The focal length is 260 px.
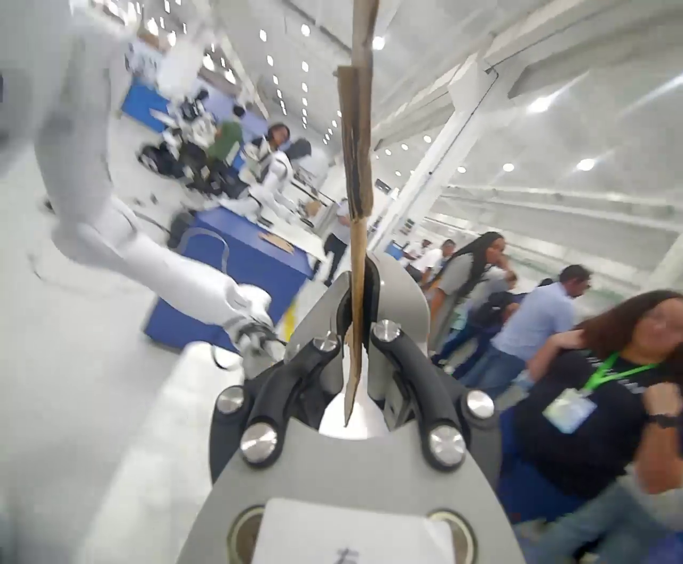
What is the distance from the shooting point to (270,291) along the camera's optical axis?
1390mm

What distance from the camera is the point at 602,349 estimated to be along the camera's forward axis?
869 millimetres

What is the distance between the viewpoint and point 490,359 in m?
2.122

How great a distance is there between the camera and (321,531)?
1.69 inches

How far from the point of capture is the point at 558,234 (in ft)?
13.821

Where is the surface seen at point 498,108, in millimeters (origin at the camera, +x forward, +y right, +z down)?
(3680, 2066, -2288)

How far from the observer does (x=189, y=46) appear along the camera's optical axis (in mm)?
4173

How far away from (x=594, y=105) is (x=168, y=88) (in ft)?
21.330

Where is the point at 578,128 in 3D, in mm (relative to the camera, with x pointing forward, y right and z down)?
(3368, 3005, -1864)

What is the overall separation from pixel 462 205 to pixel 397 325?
6727 mm

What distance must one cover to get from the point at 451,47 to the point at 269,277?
4372 mm

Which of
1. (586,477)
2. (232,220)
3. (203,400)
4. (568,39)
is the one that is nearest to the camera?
(203,400)

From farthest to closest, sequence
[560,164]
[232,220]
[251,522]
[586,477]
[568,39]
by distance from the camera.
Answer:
[560,164] → [568,39] → [232,220] → [586,477] → [251,522]

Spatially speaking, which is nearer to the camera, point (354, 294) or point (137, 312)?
point (354, 294)

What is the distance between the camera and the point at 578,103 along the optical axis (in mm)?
3152

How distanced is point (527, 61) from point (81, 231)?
16.149 ft

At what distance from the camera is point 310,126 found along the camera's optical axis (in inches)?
254.27

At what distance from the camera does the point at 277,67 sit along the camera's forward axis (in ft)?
18.361

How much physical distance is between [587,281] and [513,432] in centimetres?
156.3

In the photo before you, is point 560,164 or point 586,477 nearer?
point 586,477

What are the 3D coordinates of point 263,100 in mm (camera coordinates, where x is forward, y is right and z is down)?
(6072, -2220, -4062)

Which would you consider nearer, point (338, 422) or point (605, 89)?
point (338, 422)

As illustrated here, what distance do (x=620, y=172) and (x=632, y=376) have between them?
161.20 inches
